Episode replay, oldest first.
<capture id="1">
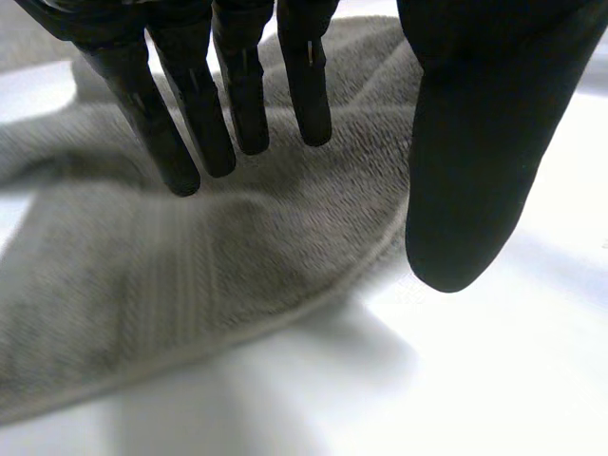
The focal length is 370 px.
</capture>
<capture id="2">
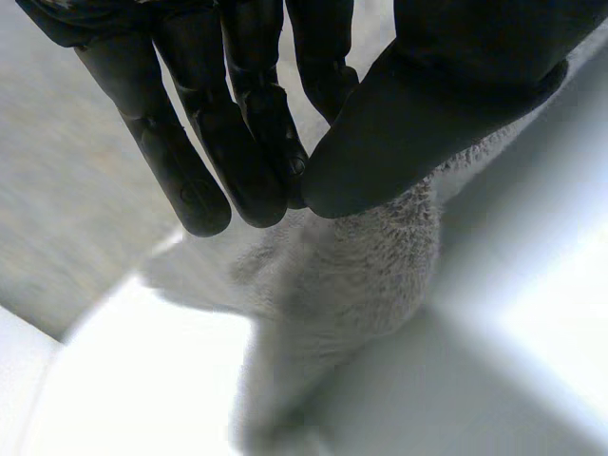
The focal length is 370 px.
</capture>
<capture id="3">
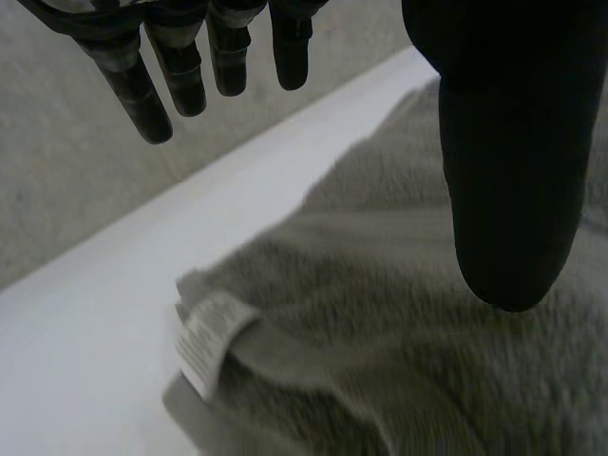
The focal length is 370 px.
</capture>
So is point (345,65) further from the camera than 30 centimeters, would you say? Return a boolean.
True
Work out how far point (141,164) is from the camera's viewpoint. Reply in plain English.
60.3 centimeters or so.
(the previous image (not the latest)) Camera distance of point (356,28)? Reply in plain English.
Roughly 66.6 centimeters.
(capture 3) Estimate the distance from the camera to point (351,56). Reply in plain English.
Its depth is about 79.1 centimeters.
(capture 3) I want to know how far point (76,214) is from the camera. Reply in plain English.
It's 56.5 centimeters away.
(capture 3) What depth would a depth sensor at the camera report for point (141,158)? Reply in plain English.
Close to 60.1 centimeters.
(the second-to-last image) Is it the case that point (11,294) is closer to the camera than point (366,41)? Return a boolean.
True
